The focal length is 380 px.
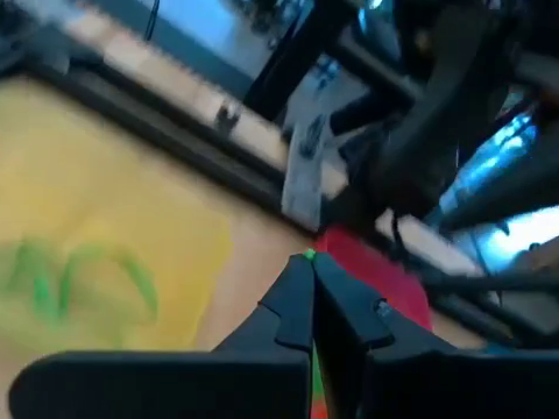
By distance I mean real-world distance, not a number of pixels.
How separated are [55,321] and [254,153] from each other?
0.276m

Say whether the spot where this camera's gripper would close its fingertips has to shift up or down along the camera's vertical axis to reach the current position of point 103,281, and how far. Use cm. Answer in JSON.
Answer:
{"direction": "down", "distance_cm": 3.1}

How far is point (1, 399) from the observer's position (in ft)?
0.640

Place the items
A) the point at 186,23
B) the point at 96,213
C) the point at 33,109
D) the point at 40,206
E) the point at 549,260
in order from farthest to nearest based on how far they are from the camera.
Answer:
the point at 549,260
the point at 186,23
the point at 33,109
the point at 96,213
the point at 40,206

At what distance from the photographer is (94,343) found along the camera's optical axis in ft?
0.779

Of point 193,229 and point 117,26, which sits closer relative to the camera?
point 193,229

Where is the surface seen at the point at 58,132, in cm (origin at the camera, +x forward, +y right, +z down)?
(32.6, -19.3, -6.8)

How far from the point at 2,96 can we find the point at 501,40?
0.364 metres

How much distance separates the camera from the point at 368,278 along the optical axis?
367 millimetres

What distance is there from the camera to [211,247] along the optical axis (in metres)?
0.344

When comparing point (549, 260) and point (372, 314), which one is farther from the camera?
point (549, 260)

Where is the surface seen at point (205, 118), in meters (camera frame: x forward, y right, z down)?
(0.467, -0.092, -0.113)

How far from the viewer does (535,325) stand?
0.532 m

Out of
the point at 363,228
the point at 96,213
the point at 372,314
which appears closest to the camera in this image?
the point at 372,314

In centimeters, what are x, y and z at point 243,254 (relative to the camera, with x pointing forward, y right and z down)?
(36.3, -3.4, 4.3)

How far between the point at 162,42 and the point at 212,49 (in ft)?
1.385

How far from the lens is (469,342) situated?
49.0cm

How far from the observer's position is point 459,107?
16.8 cm

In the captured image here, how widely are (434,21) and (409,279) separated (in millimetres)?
255

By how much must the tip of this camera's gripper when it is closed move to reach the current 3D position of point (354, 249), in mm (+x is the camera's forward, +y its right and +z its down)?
(250, 62, 18)

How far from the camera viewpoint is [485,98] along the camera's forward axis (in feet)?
0.572

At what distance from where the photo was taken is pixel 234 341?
6.0 centimetres

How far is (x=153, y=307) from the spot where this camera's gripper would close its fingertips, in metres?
0.201

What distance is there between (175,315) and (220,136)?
219 mm

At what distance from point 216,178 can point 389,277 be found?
203 mm

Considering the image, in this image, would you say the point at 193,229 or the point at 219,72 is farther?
the point at 219,72

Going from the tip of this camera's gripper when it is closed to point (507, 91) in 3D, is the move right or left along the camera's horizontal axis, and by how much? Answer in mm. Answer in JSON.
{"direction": "right", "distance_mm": 97}
